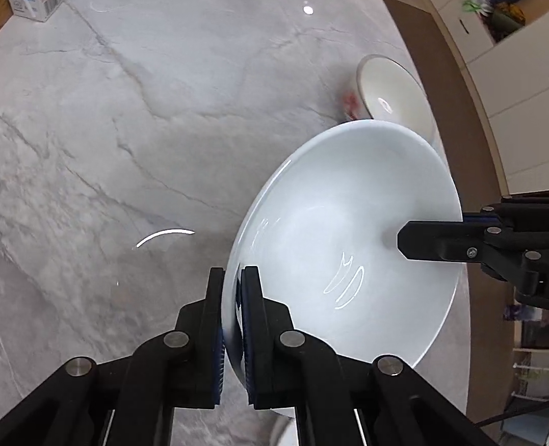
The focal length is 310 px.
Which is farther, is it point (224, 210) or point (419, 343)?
point (224, 210)

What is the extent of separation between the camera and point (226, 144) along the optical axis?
31.2 centimetres

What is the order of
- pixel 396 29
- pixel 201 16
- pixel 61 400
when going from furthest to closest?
pixel 396 29 > pixel 201 16 > pixel 61 400

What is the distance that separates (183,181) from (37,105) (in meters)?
0.176

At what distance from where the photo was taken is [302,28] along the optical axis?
1.256 feet

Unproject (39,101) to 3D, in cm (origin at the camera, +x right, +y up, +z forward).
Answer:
(-23.4, 12.0, 23.6)

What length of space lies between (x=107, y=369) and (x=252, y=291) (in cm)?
5.2

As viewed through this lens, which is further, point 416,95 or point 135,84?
point 416,95

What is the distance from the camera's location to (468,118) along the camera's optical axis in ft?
6.622

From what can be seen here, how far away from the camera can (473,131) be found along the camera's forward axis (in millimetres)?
2020

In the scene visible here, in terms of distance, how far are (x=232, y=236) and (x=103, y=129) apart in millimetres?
165

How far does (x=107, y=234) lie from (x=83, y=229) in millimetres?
23

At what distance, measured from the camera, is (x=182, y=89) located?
0.986ft

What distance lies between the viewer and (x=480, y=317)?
1745 mm

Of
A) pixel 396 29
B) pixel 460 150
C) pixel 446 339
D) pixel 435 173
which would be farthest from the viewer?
pixel 460 150

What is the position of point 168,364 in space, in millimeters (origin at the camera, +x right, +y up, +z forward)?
(-25, -36, 70)

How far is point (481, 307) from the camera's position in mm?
1754

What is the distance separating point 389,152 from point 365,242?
0.057 m

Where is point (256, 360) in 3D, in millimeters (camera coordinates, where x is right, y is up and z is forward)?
(-4, -36, 78)

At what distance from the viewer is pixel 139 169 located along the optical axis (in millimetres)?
273

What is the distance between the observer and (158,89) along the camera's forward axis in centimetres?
29.0

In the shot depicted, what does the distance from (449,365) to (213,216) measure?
1.393 ft

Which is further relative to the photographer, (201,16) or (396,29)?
(396,29)
